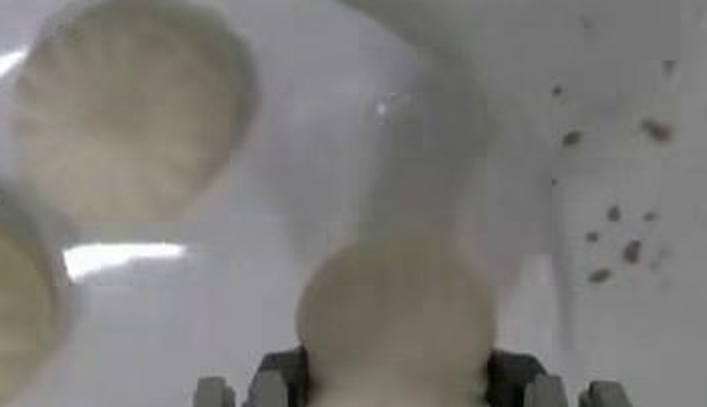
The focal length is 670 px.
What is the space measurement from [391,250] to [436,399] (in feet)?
0.170

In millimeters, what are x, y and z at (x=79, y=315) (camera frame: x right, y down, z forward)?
(-113, 46, 277)

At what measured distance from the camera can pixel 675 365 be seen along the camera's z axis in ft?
1.006

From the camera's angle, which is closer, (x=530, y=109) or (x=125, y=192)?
(x=125, y=192)

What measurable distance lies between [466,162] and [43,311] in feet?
0.578

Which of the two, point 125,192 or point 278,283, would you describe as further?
point 278,283

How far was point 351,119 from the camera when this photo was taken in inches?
10.83

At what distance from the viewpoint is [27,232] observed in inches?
10.57

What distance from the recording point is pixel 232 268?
28.2 centimetres

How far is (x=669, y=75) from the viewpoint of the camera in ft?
0.971

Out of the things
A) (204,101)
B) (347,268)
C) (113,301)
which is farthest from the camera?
(113,301)

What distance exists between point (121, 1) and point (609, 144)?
0.211 m

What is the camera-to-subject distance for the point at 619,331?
303 mm

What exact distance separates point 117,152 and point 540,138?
0.574ft

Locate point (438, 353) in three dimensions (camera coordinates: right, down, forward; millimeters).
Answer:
(28, 50, 220)

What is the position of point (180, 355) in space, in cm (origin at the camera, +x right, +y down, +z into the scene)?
(-7.3, 6.4, 28.3)

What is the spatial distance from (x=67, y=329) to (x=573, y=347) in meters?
0.218

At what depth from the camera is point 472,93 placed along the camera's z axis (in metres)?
0.288

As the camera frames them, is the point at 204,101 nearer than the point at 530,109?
Yes

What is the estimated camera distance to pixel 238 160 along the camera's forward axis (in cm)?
27.8

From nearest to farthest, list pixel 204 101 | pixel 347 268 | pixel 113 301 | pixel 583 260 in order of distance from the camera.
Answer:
pixel 347 268, pixel 204 101, pixel 113 301, pixel 583 260

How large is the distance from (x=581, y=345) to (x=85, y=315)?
217 mm

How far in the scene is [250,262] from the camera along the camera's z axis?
282 mm
